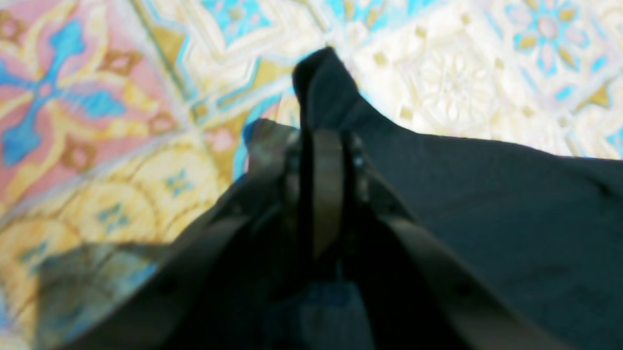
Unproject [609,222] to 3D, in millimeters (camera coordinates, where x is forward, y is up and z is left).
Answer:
(181, -26, -159)

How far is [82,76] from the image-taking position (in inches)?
5.99

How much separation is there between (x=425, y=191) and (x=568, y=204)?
0.082m

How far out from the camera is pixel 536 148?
0.618ft

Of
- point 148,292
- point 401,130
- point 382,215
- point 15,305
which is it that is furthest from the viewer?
point 401,130

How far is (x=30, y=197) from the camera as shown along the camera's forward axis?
0.454 ft

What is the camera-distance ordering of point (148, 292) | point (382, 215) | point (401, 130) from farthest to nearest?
point (401, 130)
point (382, 215)
point (148, 292)

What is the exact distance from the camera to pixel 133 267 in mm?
141

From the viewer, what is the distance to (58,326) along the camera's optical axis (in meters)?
0.131

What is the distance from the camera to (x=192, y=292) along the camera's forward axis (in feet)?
0.208

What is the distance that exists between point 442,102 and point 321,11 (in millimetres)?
82

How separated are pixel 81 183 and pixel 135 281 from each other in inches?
1.79

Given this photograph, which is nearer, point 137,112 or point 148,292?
point 148,292

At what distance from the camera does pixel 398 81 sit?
187 mm

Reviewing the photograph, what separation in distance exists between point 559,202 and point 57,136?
0.775 ft

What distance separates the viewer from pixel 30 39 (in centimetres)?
15.1

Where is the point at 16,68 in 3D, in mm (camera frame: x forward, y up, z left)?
(147, 44, 122)

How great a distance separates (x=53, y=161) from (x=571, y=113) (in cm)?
27.1

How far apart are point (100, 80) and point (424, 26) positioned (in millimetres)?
168

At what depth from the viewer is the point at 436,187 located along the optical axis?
0.165 m

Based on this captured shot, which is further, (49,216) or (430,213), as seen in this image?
(430,213)

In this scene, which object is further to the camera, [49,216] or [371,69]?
[371,69]

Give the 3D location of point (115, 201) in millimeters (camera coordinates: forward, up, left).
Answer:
(144, -11, 79)
